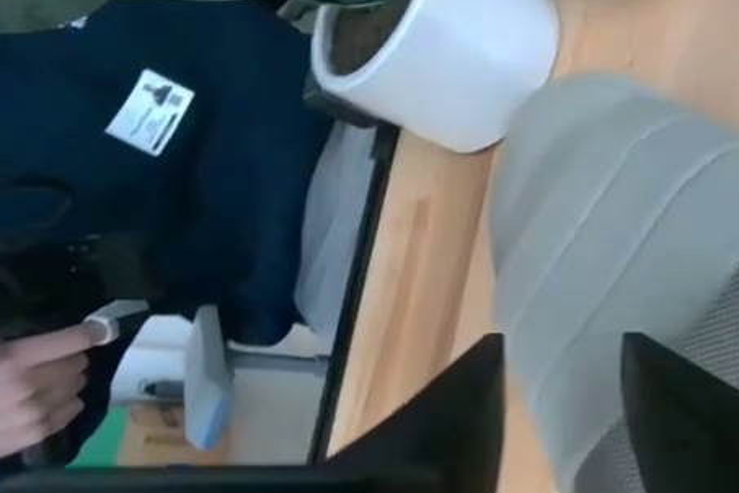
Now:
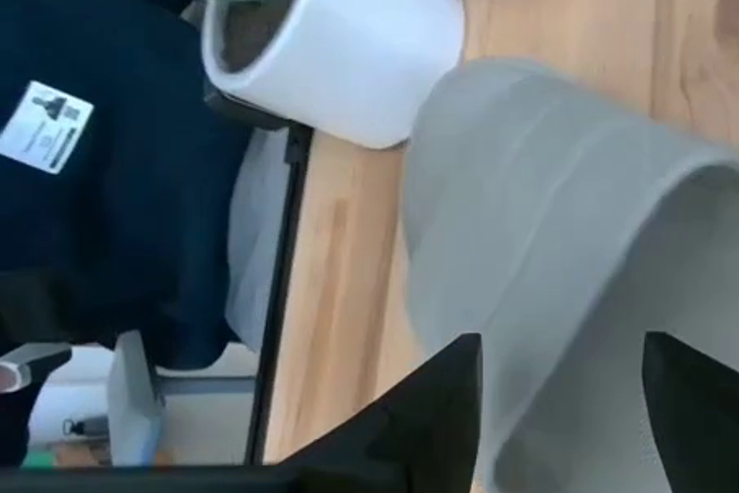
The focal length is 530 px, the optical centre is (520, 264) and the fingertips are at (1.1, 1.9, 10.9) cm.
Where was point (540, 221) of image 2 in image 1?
[640, 240]
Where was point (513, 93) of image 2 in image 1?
[614, 113]
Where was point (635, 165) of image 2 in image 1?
out of view
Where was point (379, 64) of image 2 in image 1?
[473, 74]
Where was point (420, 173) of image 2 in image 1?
[513, 183]
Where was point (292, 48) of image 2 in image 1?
[399, 56]
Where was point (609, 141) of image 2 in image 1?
[717, 166]
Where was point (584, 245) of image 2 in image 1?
[685, 272]
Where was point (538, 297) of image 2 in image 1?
[634, 315]
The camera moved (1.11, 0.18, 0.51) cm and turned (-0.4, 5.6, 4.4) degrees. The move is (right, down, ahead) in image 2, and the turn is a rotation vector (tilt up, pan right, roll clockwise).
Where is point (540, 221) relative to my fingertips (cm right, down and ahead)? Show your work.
Same point in image 1: (640, 240)
Lens distortion: small
With the camera's turn undone = (640, 240) rotated by (0.4, -5.6, -4.4) degrees = (584, 230)
Shift in x = 584 - 540 = 44 px
Pixels from centre = 584 - 520 = 64 px
Depth = (focal length × move right - pixels from centre × move ahead) / shift = (530 × 1.11 - 64 × 0.51) / 44 = (588.3 - 32.64) / 44 = 555.66 / 44 = 12.6 cm
Right of the camera = (x - centre x) × depth / focal length = (540 - 520) × 12.6 / 530 = 0.5 cm
Down from the camera = (y - centre y) × depth / focal length = (221 - 264) × 12.6 / 530 = -1.0 cm
From the fingertips = (right, down, depth) - fingertips = (0.5, -1.0, 12.6) - (1.1, 1.9, 10.9) = (-0.6, -2.9, 1.7) cm
Between the fingers? no
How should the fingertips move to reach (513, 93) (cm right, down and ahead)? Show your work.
Same point in image 1: (614, 113)
Lens distortion: small
With the camera's turn undone = (614, 113) rotated by (0.4, -5.6, -4.4) degrees = (550, 106)
Shift in x = 550 - 513 = 37 px
Pixels from centre = 550 - 520 = 30 px
Depth = (focal length × move right - pixels from centre × move ahead) / shift = (530 × 1.11 - 30 × 0.51) / 37 = (588.3 - 15.3) / 37 = 573 / 37 = 15.5 cm
Right of the camera = (x - centre x) × depth / focal length = (513 - 520) × 15.5 / 530 = -0.2 cm
Down from the camera = (y - centre y) × depth / focal length = (93 - 264) × 15.5 / 530 = -5.0 cm
From the fingertips = (right, down, depth) - fingertips = (-0.2, -5.0, 15.5) - (1.1, 1.9, 10.9) = (-1.3, -6.9, 4.6) cm
Between the fingers? no
